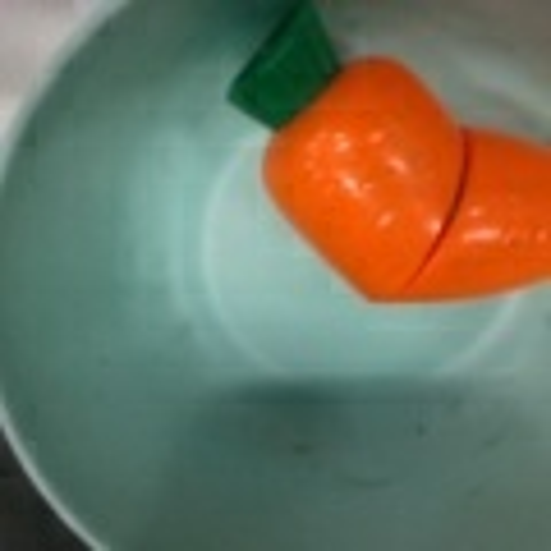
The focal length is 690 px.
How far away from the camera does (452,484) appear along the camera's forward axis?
0.538 ft

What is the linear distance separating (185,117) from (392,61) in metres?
0.04

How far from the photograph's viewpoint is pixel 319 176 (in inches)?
4.74

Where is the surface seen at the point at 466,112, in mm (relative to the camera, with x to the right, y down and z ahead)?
(34, -38, 143)

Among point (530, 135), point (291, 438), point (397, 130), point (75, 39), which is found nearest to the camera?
point (75, 39)

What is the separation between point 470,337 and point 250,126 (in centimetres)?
7.3

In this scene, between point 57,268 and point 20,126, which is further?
point 57,268

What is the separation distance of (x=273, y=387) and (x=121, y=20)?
9.8 centimetres

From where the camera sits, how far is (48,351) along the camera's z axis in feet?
0.43

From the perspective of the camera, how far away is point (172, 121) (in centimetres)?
14.0

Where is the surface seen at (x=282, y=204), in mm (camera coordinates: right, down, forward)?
(-3, -17, 130)

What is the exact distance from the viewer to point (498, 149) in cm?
12.5

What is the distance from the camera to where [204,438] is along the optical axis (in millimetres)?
161

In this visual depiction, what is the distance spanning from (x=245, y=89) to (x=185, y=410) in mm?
77

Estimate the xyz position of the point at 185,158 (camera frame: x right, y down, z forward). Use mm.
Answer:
(-24, -30, 149)

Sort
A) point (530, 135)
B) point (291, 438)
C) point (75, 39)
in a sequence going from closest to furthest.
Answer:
point (75, 39) < point (530, 135) < point (291, 438)

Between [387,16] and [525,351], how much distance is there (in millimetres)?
82

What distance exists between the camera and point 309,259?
0.535 feet

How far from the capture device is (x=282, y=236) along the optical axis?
16.0cm

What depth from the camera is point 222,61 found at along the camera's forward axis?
0.431ft

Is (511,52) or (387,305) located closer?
(511,52)
